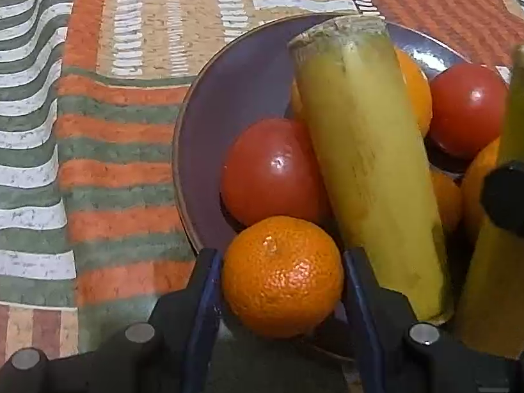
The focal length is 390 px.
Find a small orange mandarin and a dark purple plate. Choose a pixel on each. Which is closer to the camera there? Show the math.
Small orange mandarin: at (283, 276), depth ≈ 10.2 cm
Dark purple plate: at (214, 105), depth ≈ 17.7 cm
Compare the depths: 10.2 < 17.7
Closer to the camera: small orange mandarin
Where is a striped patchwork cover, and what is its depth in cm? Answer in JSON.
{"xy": [29, 105], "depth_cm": 18.6}
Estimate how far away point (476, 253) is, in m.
0.118
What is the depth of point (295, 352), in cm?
13.5
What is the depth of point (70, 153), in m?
0.152
